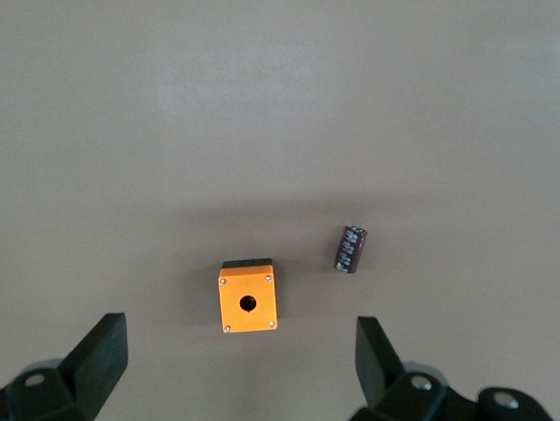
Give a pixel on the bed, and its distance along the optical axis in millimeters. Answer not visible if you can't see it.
not visible
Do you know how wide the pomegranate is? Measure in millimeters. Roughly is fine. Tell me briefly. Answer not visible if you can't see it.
not visible
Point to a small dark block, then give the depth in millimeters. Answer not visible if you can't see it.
(x=350, y=249), 541 mm
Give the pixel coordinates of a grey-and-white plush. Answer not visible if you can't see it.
not visible
